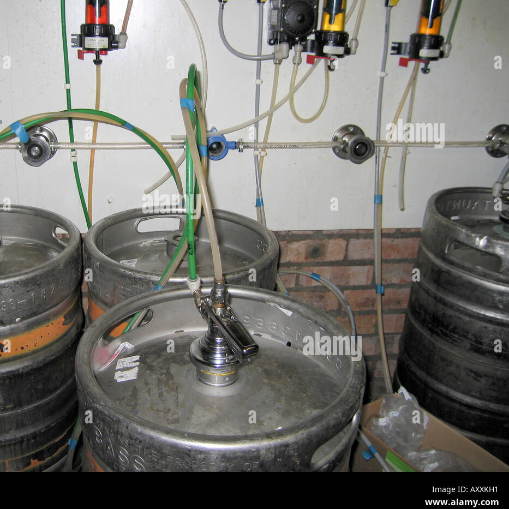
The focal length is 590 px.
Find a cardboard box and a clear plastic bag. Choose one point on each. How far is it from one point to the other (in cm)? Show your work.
Cardboard box: at (429, 442), depth: about 117.6 cm
Clear plastic bag: at (438, 462), depth: about 111.8 cm
Gap in the image plane: about 2.0 cm
Depth gap = 117.6 - 111.8 = 5.8 cm
Distance = sqrt(gap in the image plane^2 + depth gap^2) = sqrt(2.0^2 + 5.8^2) = 6.1 cm
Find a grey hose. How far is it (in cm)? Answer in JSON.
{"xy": [257, 113], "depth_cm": 130.0}
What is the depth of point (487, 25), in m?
1.319
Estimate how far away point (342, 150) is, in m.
1.337
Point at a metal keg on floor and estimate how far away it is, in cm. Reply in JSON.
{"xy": [222, 400], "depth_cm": 78.4}
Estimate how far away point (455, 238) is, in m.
1.142
